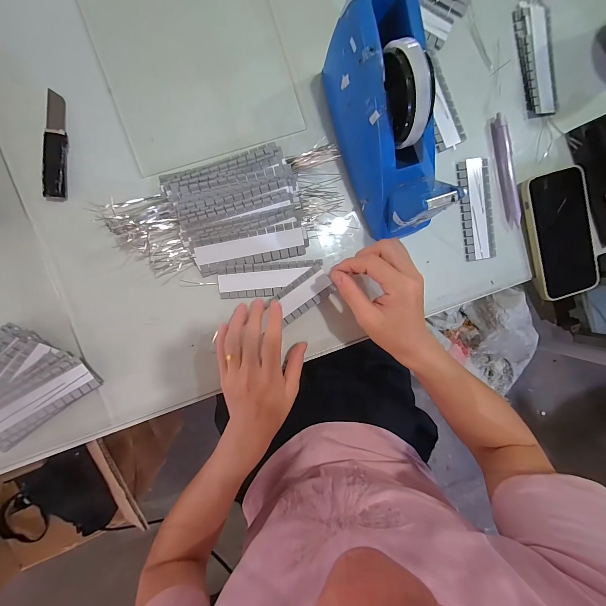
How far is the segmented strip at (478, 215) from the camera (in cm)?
36.4
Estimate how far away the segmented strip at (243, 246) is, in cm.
33.7
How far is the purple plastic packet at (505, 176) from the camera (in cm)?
36.0
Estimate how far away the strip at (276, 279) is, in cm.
34.5
